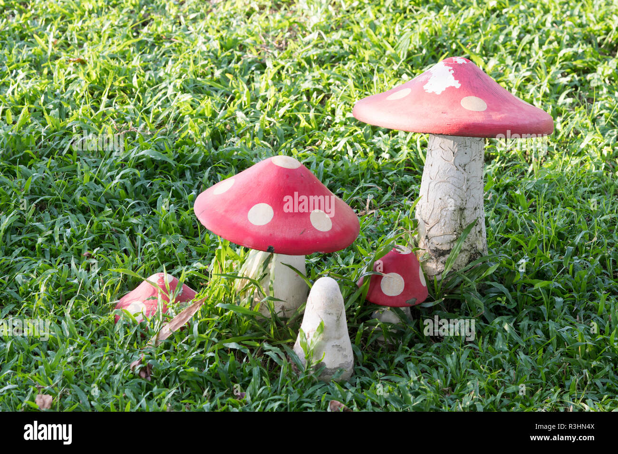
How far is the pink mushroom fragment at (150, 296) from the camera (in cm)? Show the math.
Edges: (115, 309), (178, 280)
Physical size ≈ 33.0 cm
Size in pixels = √((178 - 115)² + (309 - 280)²) = 69 px
Focal length ≈ 620 px
Depth = focal length × physical size / size in pixels = 620 × 33.0 / 69 = 296.5 cm
